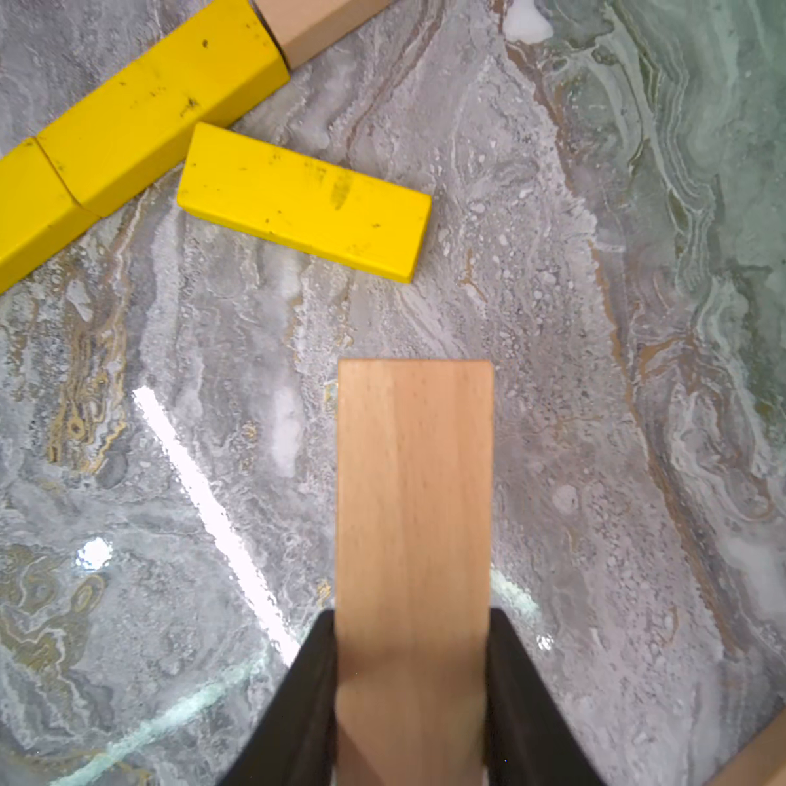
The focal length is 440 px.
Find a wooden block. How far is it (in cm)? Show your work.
Pixel: (412, 407)
Edges: (336, 572), (489, 574)
Apparent size = sqrt((489 - 336)**2 + (574 - 572)**2) = 153 px
Physical size ~ 2.9 cm
Distance = focal length * physical size / apparent size = 440 * 2.9 / 153 = 8.3 cm
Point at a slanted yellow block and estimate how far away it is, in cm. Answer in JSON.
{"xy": [211, 69], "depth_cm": 16.1}
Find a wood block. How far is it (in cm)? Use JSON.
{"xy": [308, 25], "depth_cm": 16.1}
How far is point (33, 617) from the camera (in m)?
0.179
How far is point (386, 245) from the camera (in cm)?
16.1
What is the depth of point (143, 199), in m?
0.177
